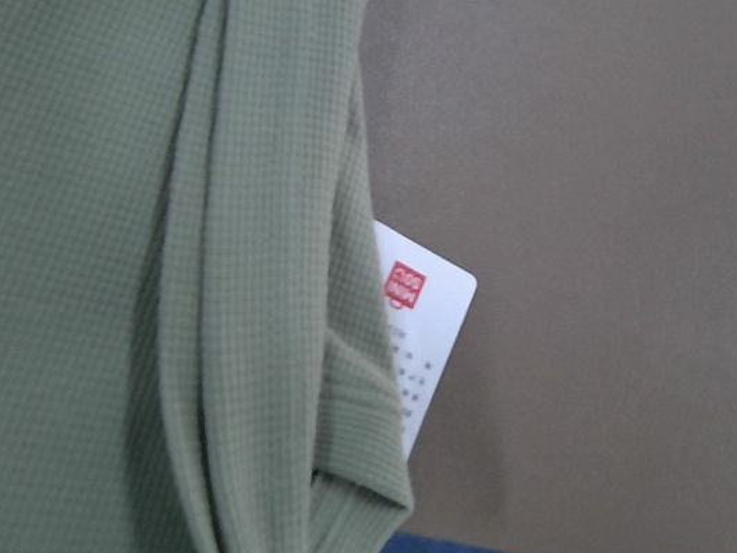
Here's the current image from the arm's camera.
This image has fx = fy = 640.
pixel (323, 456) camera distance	16.0 cm
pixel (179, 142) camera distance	16.2 cm
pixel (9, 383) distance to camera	13.8 cm
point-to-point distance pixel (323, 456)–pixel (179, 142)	8.6 cm
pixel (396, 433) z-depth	16.3 cm
